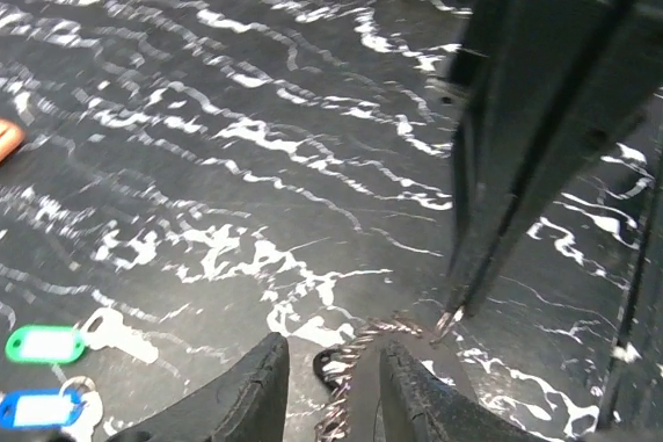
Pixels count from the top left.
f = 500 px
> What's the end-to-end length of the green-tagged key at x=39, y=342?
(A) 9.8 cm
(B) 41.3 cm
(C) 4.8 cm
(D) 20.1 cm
C
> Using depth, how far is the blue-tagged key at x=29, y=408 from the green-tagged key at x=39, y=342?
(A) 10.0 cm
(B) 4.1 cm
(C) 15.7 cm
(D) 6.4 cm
B
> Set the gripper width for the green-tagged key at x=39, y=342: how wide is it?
2.4 cm
